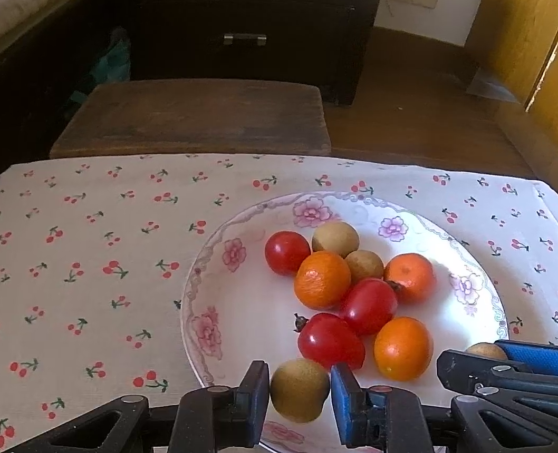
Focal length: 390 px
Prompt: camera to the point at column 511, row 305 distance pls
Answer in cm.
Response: Around 25 cm

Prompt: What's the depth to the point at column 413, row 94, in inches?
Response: Around 43 in

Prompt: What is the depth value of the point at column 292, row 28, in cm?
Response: Around 80 cm

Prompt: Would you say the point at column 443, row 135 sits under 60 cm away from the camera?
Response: No

